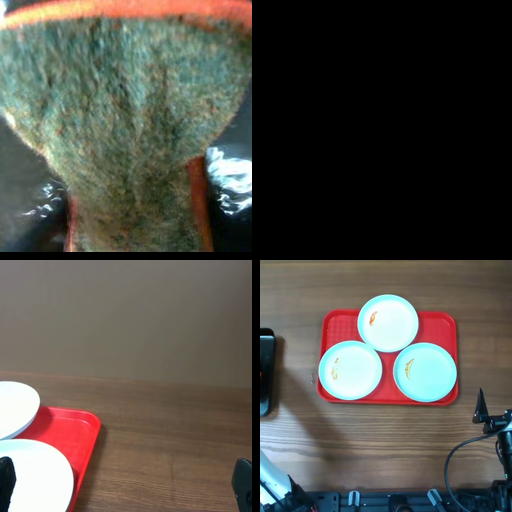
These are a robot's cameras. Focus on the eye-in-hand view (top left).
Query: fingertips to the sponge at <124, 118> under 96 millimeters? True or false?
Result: True
